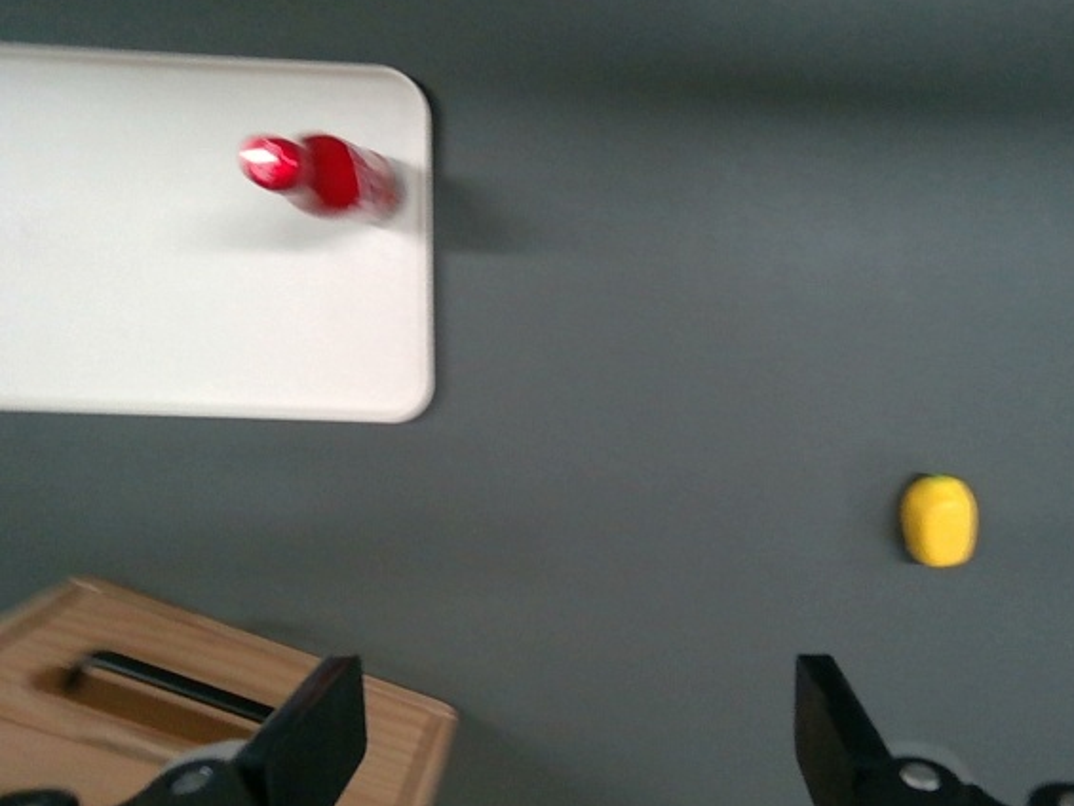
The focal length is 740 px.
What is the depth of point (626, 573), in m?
0.628
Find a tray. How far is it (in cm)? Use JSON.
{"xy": [192, 282], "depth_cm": 56.3}
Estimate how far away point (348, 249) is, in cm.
56.2
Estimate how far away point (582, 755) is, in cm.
66.5
